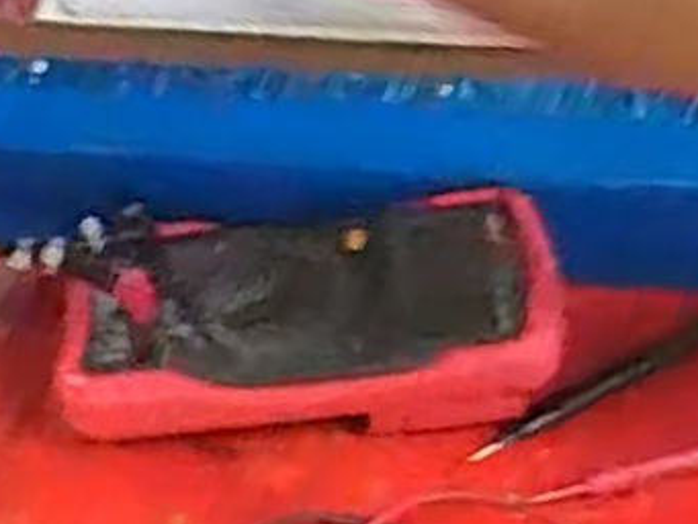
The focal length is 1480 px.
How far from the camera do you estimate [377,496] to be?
0.56 meters

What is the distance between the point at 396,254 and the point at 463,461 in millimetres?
90

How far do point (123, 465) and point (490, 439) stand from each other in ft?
0.48

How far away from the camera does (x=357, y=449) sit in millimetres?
586

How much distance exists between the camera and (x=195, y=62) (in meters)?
0.64

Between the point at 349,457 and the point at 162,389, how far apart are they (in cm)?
8.1

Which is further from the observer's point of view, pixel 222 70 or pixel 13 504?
pixel 222 70

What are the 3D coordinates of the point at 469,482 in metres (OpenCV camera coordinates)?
(0.047, 0.086, 0.577)

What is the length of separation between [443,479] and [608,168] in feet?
0.49

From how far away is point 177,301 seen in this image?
0.58 meters

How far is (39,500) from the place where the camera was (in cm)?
57.1

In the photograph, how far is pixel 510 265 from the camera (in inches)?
23.72

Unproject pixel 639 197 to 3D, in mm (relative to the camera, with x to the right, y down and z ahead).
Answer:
(122, -27, 627)

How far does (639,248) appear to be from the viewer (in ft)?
2.12

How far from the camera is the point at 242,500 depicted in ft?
1.85

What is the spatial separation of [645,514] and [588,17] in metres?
0.26

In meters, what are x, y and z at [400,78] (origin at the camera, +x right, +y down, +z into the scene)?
(0.021, -0.077, 0.629)

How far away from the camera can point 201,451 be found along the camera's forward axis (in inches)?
23.23

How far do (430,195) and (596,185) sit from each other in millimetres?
69
